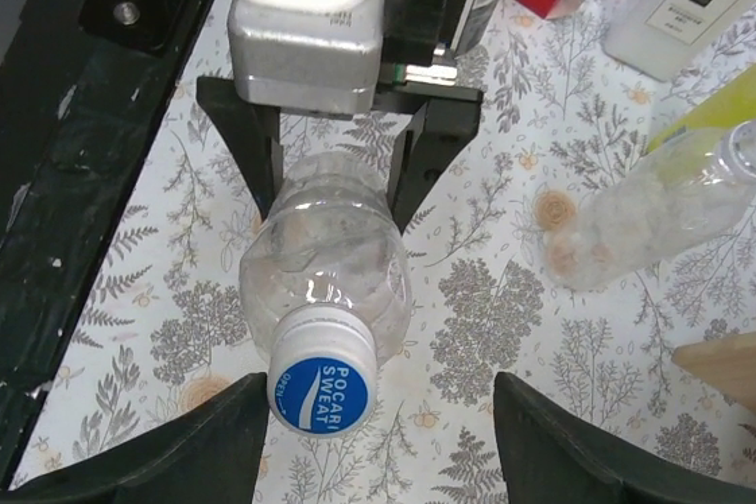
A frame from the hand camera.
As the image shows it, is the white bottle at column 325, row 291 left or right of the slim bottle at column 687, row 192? Left.
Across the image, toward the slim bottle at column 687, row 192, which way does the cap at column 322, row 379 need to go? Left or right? Right.
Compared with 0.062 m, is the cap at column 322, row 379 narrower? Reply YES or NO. YES.
